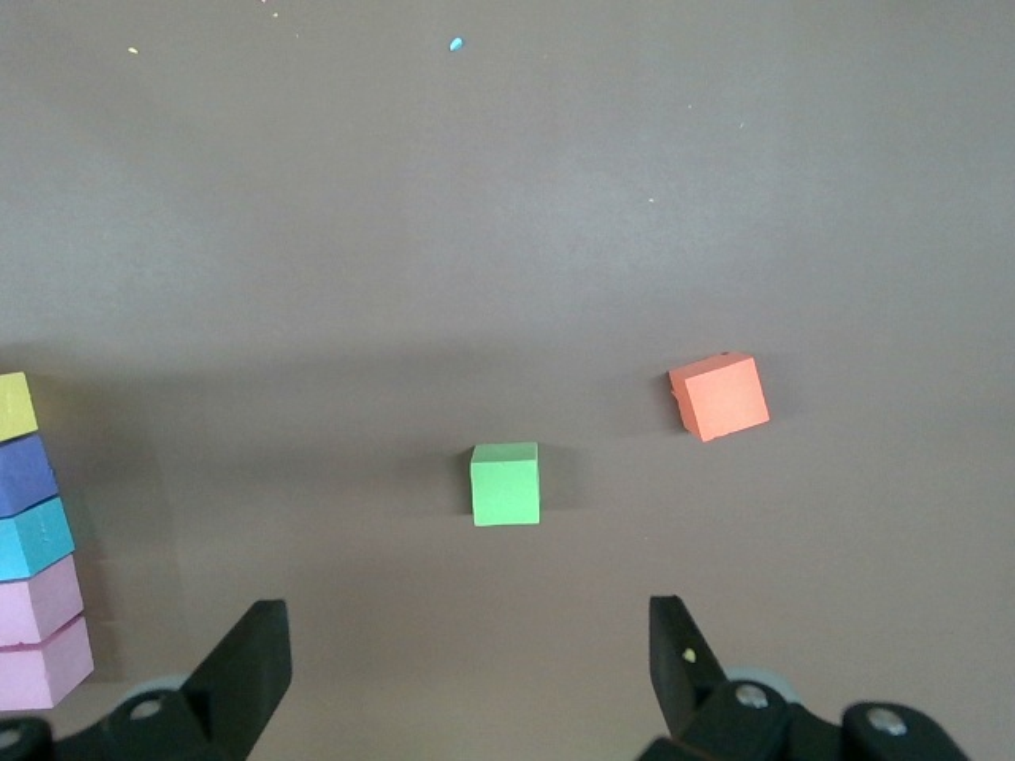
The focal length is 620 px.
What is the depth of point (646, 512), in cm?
60.9
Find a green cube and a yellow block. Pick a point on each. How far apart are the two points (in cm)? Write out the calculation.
Green cube: pixel (505, 468), depth ≈ 54.4 cm
Yellow block: pixel (16, 400), depth ≈ 58.1 cm
Difference across the image ≈ 47.1 cm
Depth difference = 58.1 − 54.4 = 3.7 cm
Total distance = √(difference across the image² + depth difference²) = √(47.1² + 3.7²) = 47.2 cm
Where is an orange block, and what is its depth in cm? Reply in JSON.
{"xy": [717, 389], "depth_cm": 52.7}
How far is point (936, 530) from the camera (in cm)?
60.6
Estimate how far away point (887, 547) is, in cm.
61.0
